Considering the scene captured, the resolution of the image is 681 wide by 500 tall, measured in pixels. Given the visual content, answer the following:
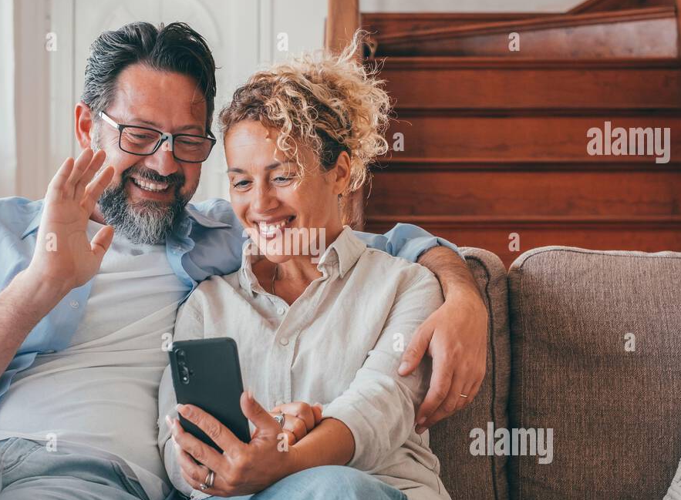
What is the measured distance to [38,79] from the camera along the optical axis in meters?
4.47

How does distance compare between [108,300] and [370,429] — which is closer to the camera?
[370,429]

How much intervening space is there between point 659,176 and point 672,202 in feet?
0.34

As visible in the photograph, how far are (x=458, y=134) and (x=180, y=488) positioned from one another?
236 centimetres

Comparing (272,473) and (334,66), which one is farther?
(334,66)

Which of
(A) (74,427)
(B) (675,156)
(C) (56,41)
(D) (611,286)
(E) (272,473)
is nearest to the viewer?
(E) (272,473)

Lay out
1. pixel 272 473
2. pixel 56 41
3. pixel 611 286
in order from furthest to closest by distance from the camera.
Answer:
1. pixel 56 41
2. pixel 611 286
3. pixel 272 473

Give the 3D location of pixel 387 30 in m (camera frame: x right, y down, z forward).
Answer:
(0.23, -1.08, 4.36)

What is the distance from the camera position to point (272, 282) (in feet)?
4.54

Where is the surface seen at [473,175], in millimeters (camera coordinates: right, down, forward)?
(470, -265, 3167)

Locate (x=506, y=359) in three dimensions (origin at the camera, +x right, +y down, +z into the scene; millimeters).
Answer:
(277, 184, 1482)

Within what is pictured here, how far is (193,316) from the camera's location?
1325 mm

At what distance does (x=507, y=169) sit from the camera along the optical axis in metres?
3.17

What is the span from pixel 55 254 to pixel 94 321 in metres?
0.20

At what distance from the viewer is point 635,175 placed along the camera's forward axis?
3150 millimetres

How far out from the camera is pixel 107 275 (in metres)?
1.41

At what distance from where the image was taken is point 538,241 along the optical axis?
2.99 metres

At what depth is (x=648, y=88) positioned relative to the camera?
3.43 m

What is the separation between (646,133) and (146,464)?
2573 millimetres

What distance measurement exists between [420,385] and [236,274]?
375 millimetres

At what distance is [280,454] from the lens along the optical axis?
99 cm

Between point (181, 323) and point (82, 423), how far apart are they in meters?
0.21
